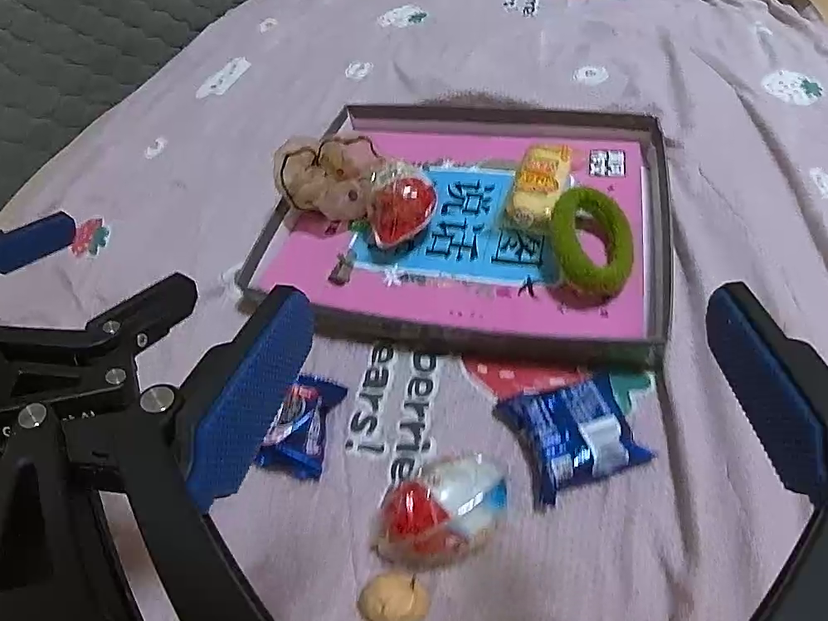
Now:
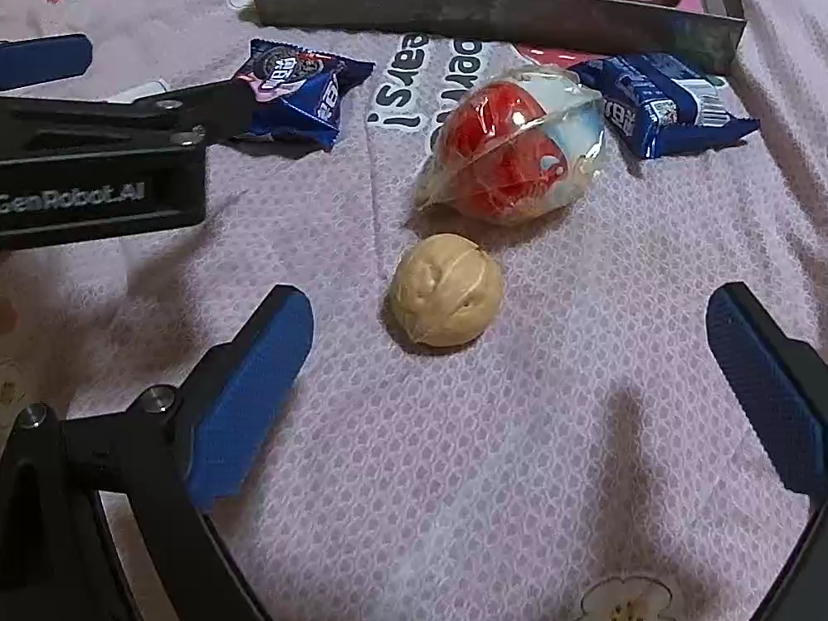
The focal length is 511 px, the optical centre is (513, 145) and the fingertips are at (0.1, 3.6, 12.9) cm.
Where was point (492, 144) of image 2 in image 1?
[410, 538]
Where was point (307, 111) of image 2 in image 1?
[297, 451]
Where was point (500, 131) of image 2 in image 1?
[416, 530]
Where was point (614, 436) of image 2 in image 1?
out of view
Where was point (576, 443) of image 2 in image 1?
out of view
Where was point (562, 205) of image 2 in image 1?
[473, 551]
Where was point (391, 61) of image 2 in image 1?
[362, 380]
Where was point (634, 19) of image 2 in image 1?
[564, 346]
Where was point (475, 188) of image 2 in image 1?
[405, 553]
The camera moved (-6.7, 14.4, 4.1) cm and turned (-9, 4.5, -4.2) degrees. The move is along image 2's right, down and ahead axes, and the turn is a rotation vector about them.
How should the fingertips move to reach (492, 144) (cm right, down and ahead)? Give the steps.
In image 1: (410, 538)
Lens distortion: too large to triangulate
Estimated depth: about 15.6 cm
Right of the camera = (x - centre x) * depth / focal length = (492 - 513) * 15.6 / 511 = -0.6 cm
Down from the camera = (y - centre y) * depth / focal length = (144 - 145) * 15.6 / 511 = 0.0 cm
Offset = (right, down, depth) - fingertips = (-0.6, 0.0, 15.6) - (0.1, 3.6, 12.9) = (-0.7, -3.6, 2.7) cm
Between the fingers? no
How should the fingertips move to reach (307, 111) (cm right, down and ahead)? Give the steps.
In image 1: (297, 451)
Lens distortion: too large to triangulate
Estimated depth: about 20.6 cm
Right of the camera: about -8.8 cm
Down from the camera: about -1.5 cm
Offset = (right, down, depth) - fingertips = (-8.8, -1.5, 20.6) - (0.1, 3.6, 12.9) = (-8.9, -5.1, 7.7) cm
Between the fingers? no
